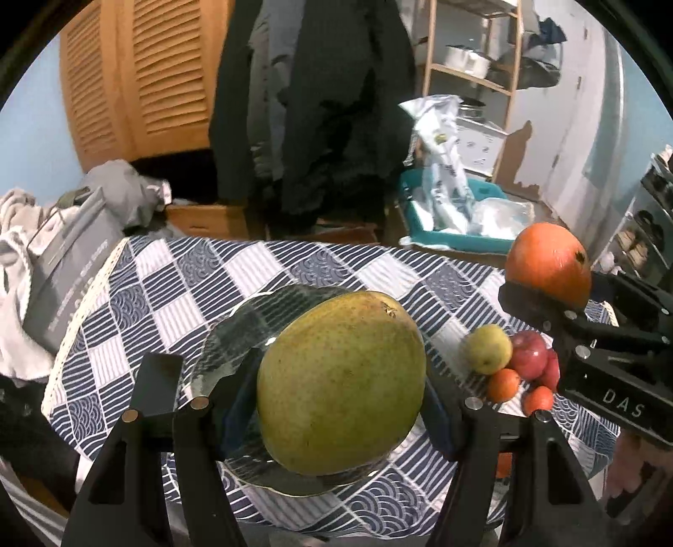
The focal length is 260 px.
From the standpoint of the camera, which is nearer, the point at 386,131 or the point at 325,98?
the point at 325,98

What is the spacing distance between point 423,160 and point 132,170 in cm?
83.5

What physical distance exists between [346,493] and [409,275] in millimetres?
308

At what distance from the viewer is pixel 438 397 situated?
0.249 ft

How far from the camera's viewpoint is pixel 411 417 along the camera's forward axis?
78 millimetres

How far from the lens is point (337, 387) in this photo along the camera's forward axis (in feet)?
0.229

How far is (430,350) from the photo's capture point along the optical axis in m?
0.305

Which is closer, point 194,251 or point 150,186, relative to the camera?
point 194,251

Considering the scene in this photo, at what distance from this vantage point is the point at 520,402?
27.0 cm

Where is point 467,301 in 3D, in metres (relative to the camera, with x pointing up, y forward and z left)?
(-0.028, 0.369, -0.209)

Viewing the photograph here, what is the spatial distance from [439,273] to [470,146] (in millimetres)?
528

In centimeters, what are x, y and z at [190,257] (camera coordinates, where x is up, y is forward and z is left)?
(4.5, 39.5, 24.9)

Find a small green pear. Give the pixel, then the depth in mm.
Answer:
(488,349), 262 mm

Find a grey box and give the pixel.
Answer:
[63, 269]

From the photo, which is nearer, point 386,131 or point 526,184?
point 386,131

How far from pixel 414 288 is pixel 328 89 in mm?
397

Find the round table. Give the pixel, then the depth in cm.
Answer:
[168, 286], 36.8 cm

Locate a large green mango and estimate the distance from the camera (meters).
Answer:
(341,391), 0.070 meters

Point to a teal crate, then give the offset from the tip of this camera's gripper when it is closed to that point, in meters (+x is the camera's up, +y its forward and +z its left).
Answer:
(459, 227), offset (0.168, 0.424, -0.297)

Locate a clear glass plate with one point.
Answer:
[236, 337]

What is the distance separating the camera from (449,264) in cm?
39.9

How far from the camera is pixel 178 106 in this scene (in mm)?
481

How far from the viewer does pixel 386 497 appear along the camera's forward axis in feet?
0.632
